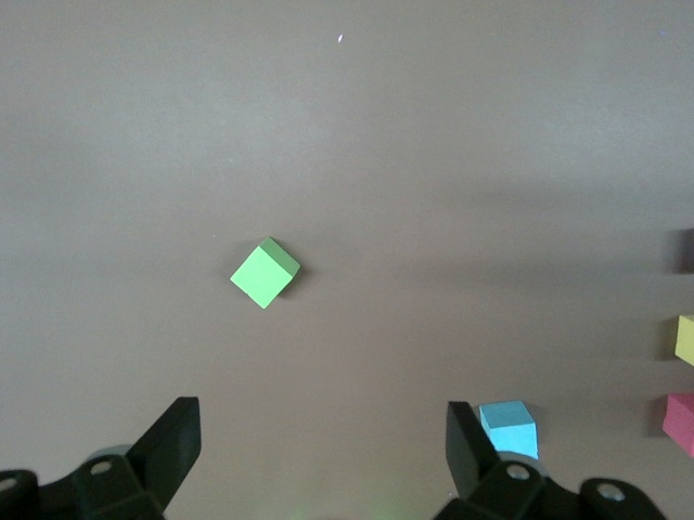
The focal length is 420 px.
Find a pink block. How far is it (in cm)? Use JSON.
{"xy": [678, 425], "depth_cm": 58.7}
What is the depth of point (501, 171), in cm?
54.3
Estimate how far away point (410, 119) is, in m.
0.534
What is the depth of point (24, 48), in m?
0.543
